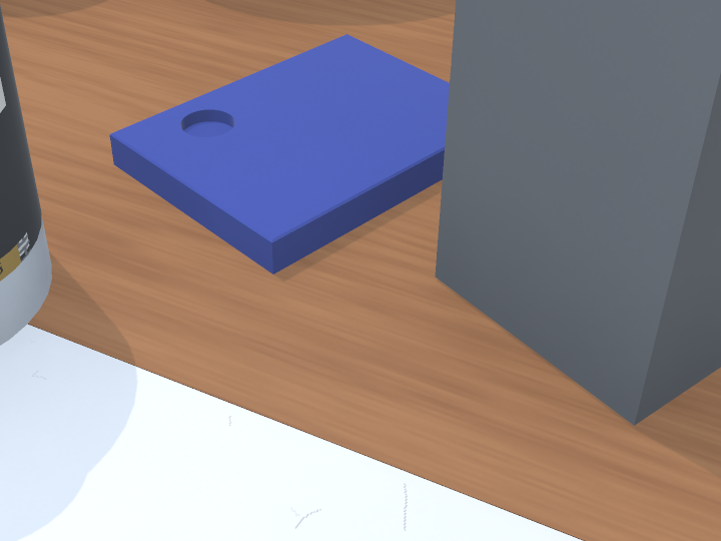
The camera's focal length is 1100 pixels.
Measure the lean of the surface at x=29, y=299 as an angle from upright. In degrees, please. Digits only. 0
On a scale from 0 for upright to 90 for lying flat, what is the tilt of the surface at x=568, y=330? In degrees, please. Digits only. 0
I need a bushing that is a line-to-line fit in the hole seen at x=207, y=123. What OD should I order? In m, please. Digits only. 0.014
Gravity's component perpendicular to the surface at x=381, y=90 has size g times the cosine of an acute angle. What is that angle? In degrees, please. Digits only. 0
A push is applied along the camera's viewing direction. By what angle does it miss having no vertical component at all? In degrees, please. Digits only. 38
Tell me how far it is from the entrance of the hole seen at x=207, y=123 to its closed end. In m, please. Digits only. 0.004
